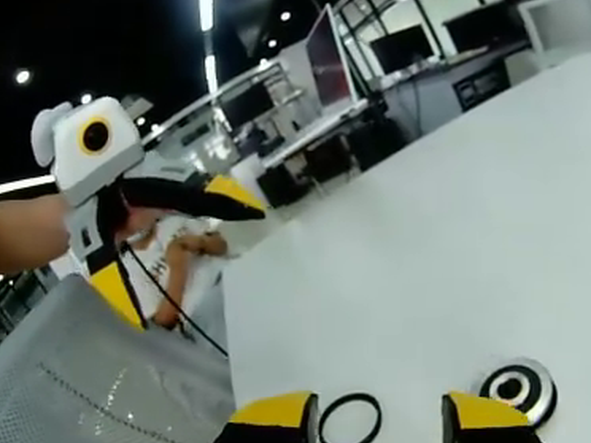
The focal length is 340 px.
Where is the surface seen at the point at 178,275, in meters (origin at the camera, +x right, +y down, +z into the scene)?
(-0.357, 0.156, 0.966)

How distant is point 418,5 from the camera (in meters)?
3.218

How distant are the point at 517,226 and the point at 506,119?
355 millimetres

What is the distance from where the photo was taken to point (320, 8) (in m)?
0.720

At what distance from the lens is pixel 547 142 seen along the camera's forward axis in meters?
0.340

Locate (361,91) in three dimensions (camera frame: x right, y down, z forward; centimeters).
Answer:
(15.6, -33.5, 80.8)

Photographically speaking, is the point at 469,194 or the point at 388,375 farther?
the point at 469,194

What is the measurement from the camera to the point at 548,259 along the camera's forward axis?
0.191 m

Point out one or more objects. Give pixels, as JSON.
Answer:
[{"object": "ring", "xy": [351, 423]}]

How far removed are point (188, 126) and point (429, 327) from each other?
16.254ft

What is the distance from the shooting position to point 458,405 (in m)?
0.084

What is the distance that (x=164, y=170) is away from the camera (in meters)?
0.251

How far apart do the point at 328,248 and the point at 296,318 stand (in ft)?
0.408

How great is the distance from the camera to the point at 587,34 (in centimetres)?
97.9

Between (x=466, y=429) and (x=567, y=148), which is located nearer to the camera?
(x=466, y=429)

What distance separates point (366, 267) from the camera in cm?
33.2

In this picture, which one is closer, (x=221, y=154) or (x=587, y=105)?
(x=587, y=105)

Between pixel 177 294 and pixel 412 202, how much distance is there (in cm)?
75.4
